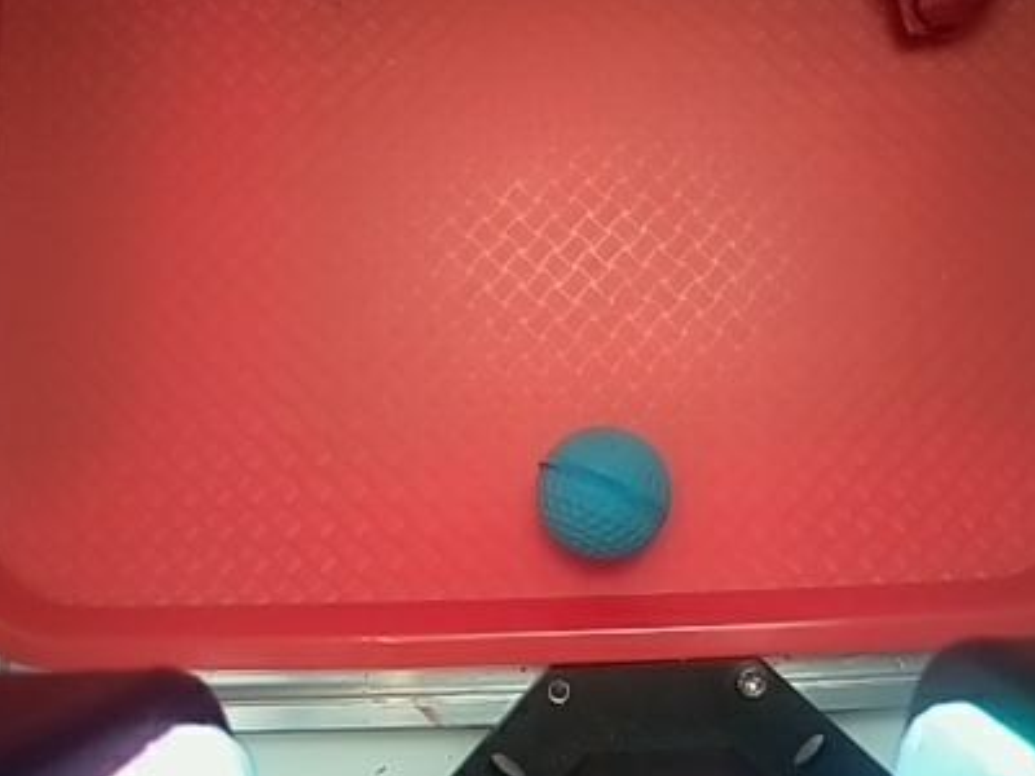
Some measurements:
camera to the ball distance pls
Somewhere near 271 millimetres.

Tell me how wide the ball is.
About 42 millimetres across.

